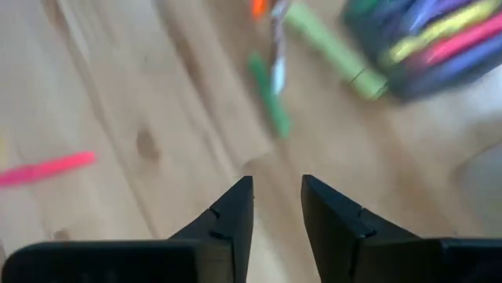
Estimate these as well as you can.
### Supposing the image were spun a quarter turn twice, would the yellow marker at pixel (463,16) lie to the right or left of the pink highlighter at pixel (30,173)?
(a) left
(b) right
a

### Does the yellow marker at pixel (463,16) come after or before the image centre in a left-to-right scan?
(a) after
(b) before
a

